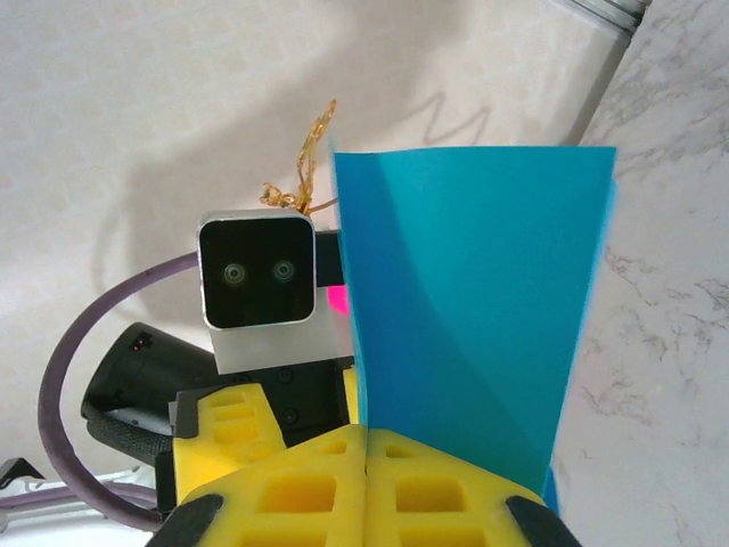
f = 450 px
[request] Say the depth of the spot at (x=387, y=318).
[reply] approximately 0.095 m
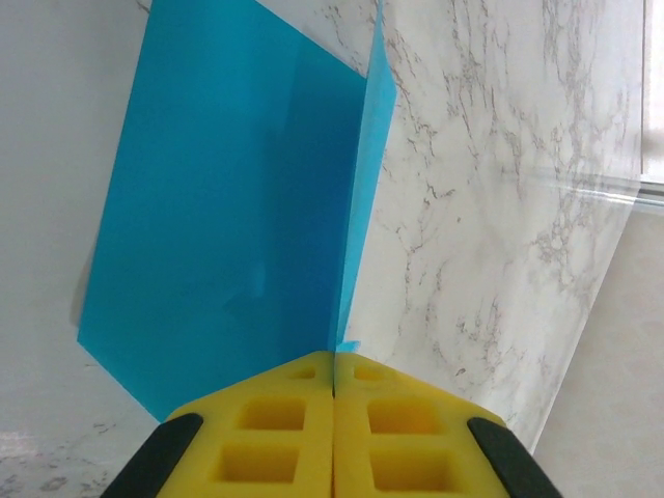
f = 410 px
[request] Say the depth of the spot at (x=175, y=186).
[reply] approximately 0.108 m
